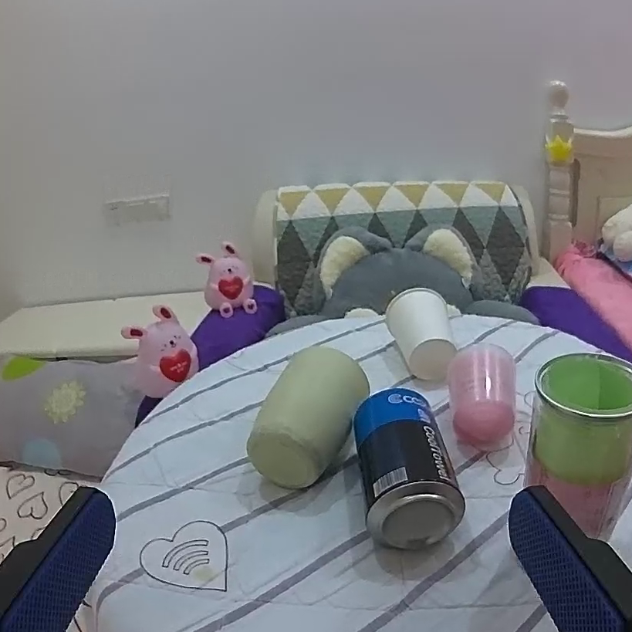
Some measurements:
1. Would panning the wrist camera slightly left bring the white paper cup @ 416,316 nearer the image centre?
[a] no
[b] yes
[a]
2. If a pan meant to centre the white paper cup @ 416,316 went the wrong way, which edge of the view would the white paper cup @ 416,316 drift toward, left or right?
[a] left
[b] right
[b]
